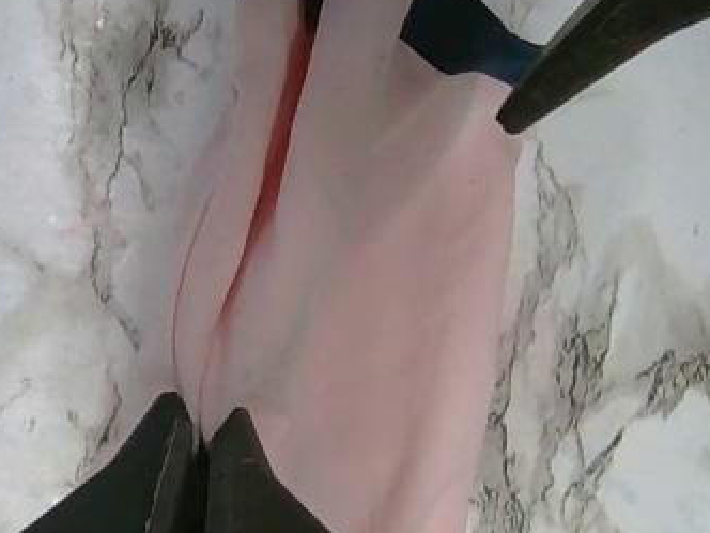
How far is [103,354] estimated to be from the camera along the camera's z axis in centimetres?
21.5

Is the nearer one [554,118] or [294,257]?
[294,257]

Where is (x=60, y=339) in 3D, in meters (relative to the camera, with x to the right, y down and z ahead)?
(-0.078, 0.019, 0.213)

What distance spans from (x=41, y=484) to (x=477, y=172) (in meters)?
0.141

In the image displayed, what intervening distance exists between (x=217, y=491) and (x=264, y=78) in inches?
2.48

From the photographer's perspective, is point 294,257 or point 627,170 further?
point 627,170

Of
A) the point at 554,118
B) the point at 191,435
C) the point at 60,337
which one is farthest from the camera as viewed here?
the point at 554,118

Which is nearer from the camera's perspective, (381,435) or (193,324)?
(193,324)

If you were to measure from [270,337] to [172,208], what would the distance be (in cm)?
10.4

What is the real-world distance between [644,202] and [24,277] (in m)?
0.173

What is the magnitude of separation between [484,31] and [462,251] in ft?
0.180

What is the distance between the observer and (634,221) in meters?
0.249

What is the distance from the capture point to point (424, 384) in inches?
8.69

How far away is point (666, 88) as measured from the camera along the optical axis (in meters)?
0.253

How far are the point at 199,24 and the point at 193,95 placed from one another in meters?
0.019

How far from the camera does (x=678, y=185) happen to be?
0.253 m

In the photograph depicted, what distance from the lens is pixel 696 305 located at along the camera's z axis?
252 millimetres

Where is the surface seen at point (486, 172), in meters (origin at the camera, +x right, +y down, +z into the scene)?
(0.033, -0.024, 0.227)

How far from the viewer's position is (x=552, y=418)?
241mm

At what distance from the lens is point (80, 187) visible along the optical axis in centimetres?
21.6

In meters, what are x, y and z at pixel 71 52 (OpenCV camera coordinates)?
(-0.075, -0.057, 0.218)

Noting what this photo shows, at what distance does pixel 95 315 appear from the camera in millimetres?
215

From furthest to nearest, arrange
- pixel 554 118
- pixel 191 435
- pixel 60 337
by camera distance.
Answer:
pixel 554 118
pixel 60 337
pixel 191 435
